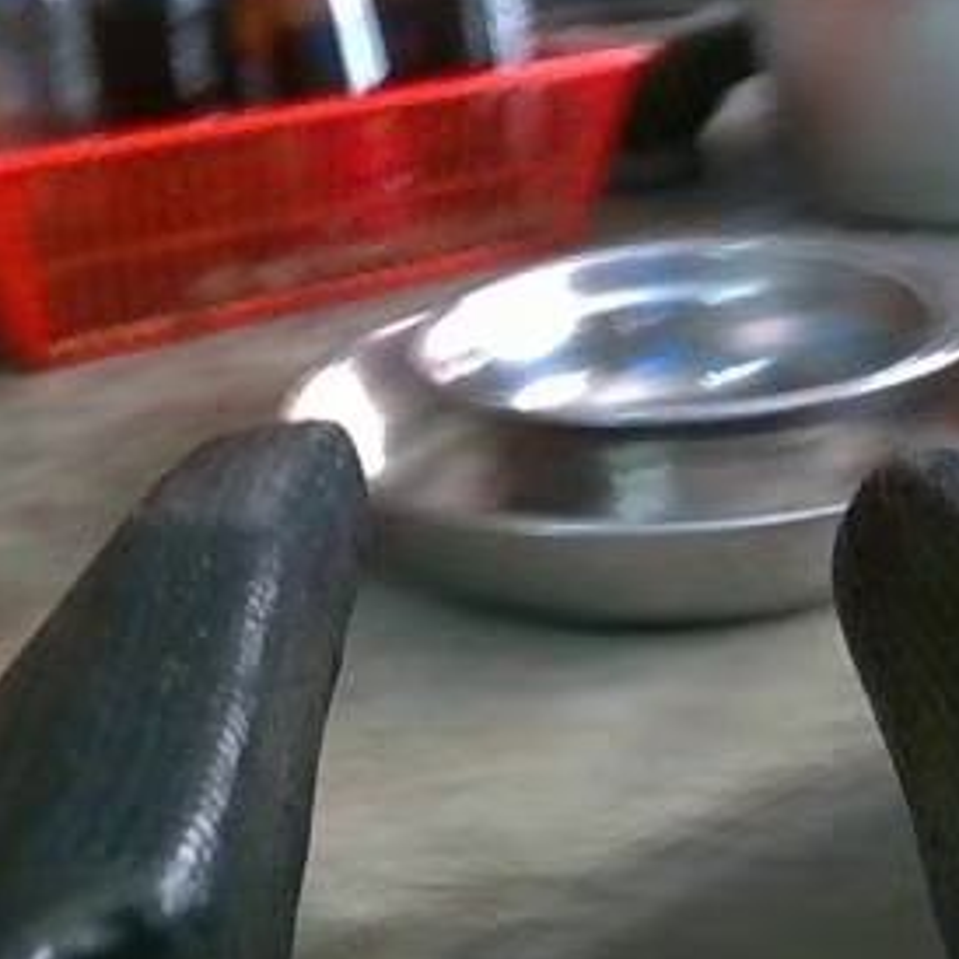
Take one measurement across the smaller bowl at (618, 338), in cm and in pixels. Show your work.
Actual span ~ 13.6 cm
Edges: (414, 346), (956, 326)
Apparent span = sqrt((956 - 414)**2 + (346 - 326)**2) = 542 px
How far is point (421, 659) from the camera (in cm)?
30.7
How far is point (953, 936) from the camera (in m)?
0.081
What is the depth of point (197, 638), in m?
0.068
